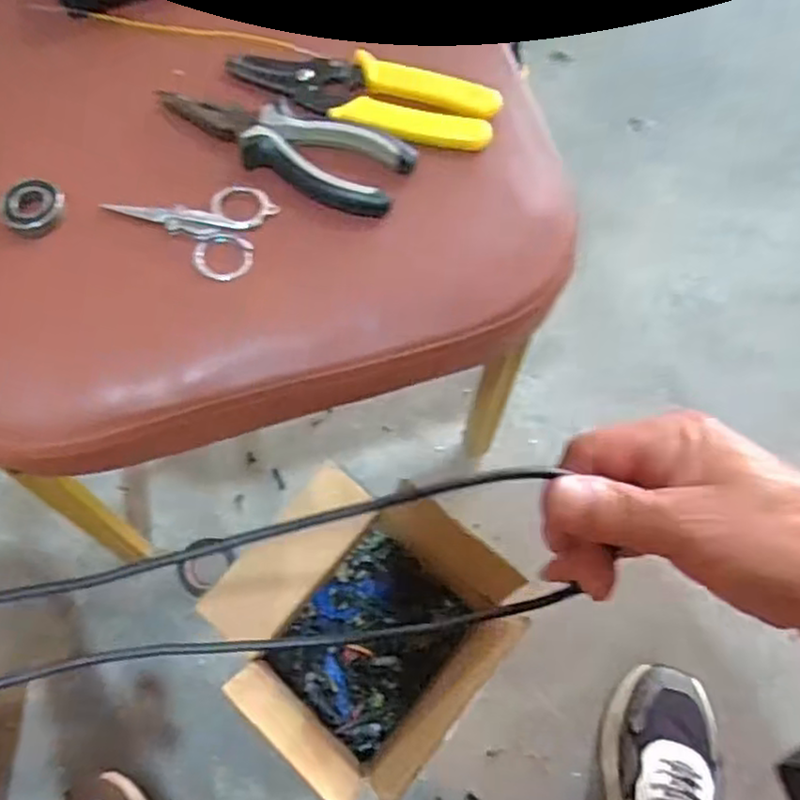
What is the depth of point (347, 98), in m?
0.394
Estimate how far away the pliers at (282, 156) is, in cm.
38.9
